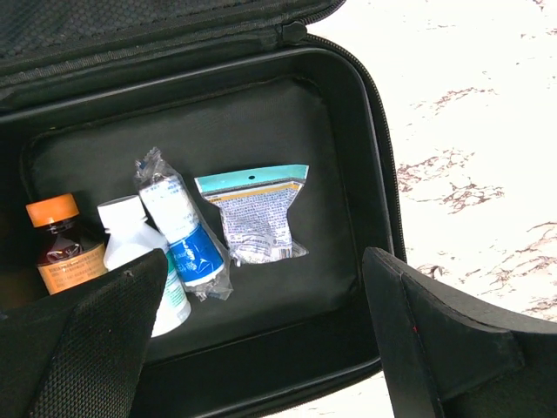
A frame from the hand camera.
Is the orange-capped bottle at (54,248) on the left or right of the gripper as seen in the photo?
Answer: Left.
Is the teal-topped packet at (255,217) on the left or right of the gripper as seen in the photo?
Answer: Left.
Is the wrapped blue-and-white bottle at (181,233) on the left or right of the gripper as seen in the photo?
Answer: Left.
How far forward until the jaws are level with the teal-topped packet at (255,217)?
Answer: Approximately 7.8 centimetres.
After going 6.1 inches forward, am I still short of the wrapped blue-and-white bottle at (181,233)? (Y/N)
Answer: N.
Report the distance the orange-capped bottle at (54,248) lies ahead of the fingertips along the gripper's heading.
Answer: Approximately 4.8 centimetres.
